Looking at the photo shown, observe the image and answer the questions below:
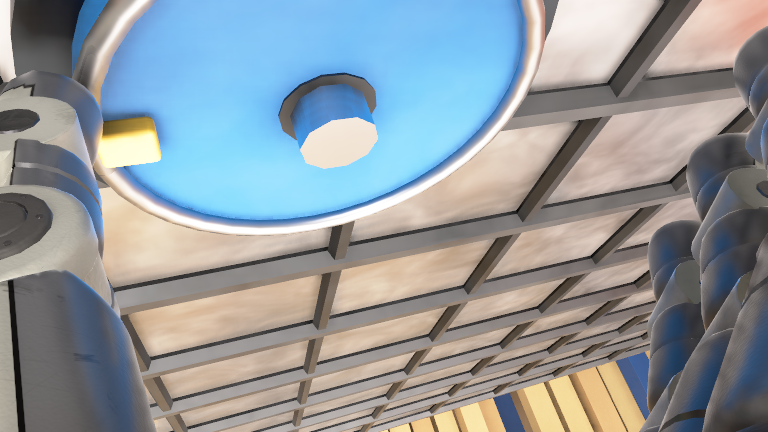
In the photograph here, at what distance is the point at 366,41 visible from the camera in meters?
0.183

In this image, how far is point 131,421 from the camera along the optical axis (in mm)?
78

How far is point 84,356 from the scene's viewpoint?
0.081 m

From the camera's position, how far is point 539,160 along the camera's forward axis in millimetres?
362

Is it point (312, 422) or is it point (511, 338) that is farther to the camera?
point (312, 422)

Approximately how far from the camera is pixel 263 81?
0.603 ft

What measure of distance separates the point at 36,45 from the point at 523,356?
0.873 meters

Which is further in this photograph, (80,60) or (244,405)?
(244,405)

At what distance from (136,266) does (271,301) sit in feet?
0.398

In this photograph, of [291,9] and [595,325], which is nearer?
[291,9]

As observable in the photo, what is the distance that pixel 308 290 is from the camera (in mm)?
429

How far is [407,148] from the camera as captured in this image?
0.797ft

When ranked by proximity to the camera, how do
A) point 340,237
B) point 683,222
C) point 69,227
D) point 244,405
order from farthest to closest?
1. point 244,405
2. point 340,237
3. point 683,222
4. point 69,227

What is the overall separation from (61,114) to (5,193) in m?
0.035

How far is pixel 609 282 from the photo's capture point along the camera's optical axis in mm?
690

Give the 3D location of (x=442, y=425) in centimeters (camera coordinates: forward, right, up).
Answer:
(255.2, 26.0, -93.0)

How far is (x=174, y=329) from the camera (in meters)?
0.415

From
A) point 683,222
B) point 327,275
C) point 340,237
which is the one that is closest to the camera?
point 683,222

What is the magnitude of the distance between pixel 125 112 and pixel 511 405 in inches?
111.26

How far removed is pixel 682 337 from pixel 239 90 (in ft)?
0.473

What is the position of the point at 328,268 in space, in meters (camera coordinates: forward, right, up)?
(0.374, -0.036, -0.034)

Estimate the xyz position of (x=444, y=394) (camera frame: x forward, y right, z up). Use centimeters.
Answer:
(100.5, 10.6, -31.2)

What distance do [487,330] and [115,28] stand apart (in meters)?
0.573
